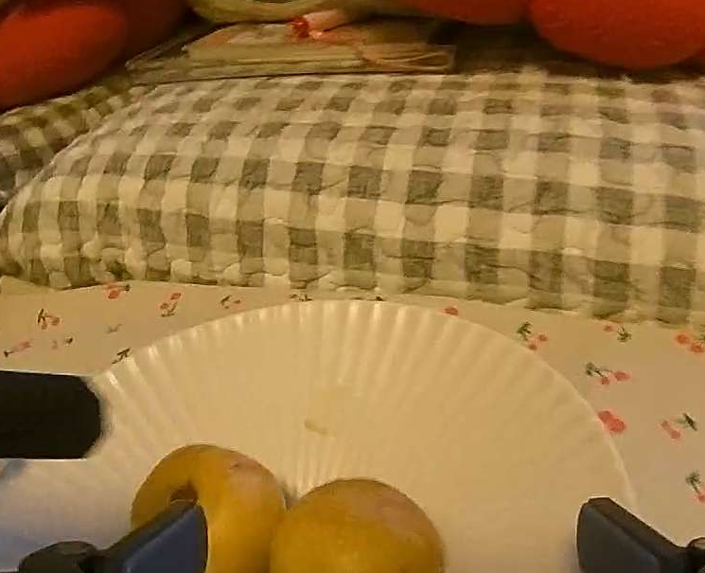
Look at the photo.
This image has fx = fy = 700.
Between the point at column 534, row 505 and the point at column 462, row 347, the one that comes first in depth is the point at column 534, row 505.
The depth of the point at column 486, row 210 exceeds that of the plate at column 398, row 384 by 2.7in.
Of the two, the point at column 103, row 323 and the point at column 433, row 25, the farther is the point at column 433, row 25.
